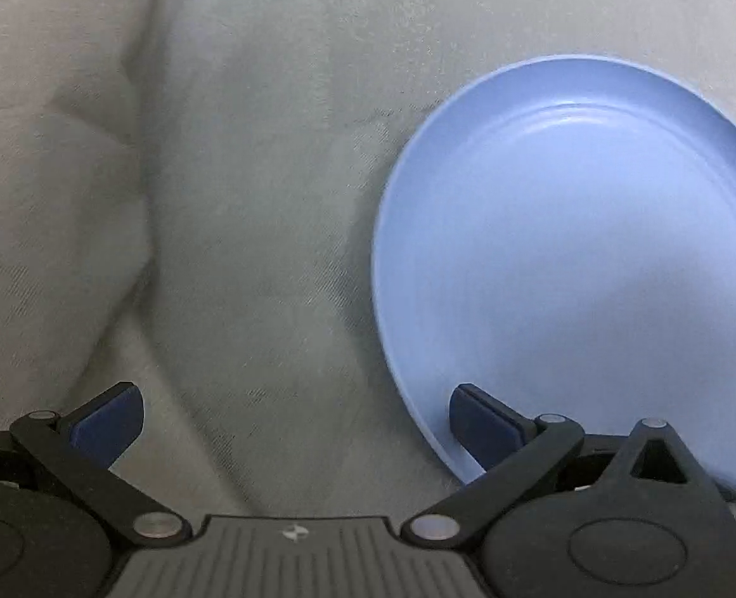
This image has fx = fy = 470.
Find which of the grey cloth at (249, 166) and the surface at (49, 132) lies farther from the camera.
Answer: the grey cloth at (249, 166)
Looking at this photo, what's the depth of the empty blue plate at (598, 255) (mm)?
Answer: 182 mm
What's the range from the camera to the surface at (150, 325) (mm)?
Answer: 200 mm
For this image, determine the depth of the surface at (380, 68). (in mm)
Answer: 231 mm
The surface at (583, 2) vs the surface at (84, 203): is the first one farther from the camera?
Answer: yes
